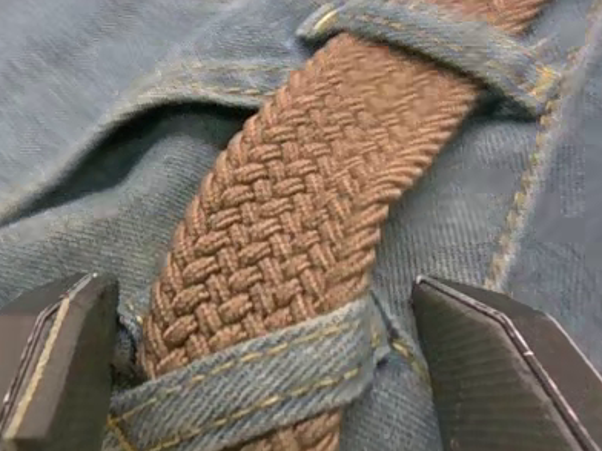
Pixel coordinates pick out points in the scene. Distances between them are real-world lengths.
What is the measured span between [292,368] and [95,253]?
42 mm

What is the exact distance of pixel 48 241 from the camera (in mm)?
102

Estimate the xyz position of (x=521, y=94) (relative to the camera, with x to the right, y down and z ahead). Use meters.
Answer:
(0.040, -0.024, 0.118)

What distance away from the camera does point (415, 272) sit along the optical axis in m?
0.102

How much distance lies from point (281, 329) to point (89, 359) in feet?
0.088

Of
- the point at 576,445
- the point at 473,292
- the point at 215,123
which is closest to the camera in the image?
the point at 576,445

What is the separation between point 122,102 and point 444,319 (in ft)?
0.249

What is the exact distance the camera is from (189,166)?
111 millimetres

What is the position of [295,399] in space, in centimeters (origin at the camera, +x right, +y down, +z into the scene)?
(-0.1, 2.4, 8.2)

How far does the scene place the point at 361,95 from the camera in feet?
0.359

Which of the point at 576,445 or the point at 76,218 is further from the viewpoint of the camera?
the point at 76,218

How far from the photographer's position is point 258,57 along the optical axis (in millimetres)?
136

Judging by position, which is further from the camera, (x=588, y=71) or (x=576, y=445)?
(x=588, y=71)

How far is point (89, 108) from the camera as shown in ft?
0.410

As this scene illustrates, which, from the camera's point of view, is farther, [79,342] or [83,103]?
[83,103]

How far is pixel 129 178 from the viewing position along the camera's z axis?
111 millimetres

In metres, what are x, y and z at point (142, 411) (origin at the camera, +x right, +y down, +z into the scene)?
(-0.023, 0.027, 0.084)

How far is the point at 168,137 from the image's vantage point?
0.379 feet

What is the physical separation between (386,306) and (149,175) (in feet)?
0.158

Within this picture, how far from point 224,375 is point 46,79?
0.277ft

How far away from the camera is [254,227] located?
0.093m

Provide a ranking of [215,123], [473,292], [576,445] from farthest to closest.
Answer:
[215,123] → [473,292] → [576,445]

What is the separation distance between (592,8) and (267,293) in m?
0.096
